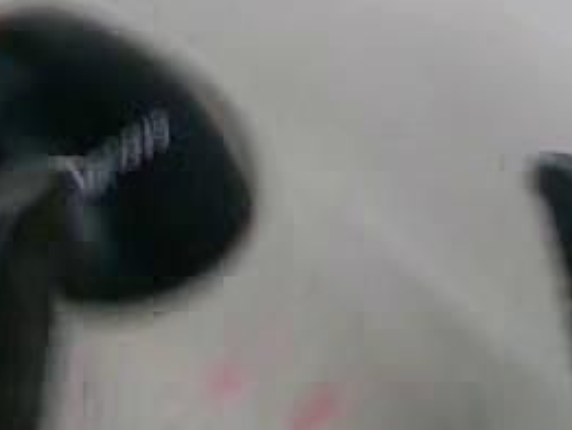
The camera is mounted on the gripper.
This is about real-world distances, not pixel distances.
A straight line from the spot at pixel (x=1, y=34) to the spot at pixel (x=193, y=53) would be 6 centimetres long.
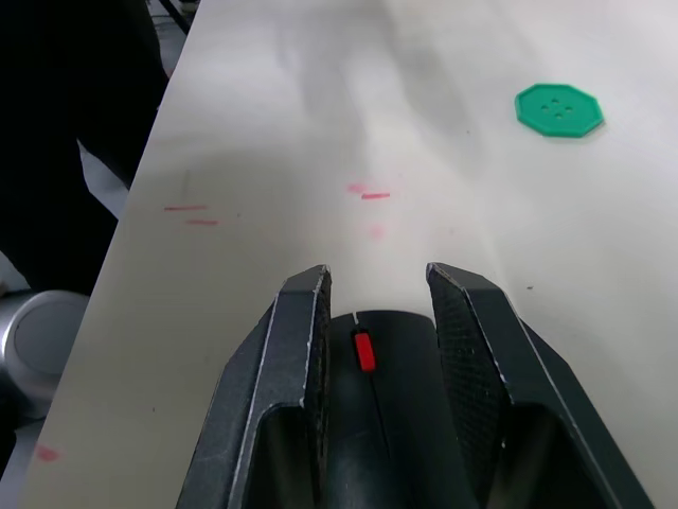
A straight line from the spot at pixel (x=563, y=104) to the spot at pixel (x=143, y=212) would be 24 centimetres long.
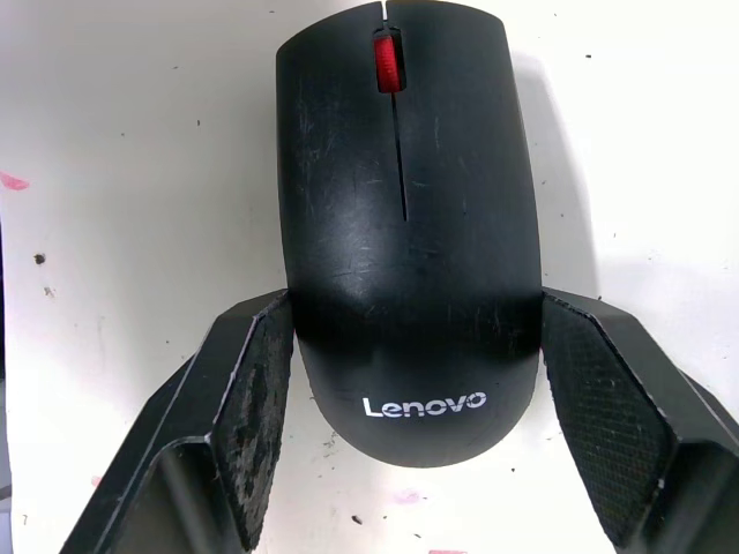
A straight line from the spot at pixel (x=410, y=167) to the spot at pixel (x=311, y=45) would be 4 centimetres long.
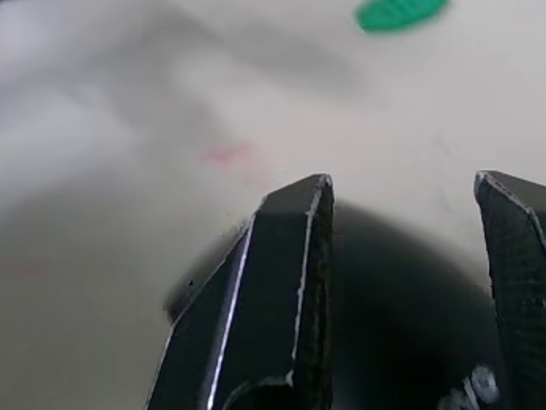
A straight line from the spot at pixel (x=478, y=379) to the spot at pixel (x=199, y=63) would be 28 centimetres long.
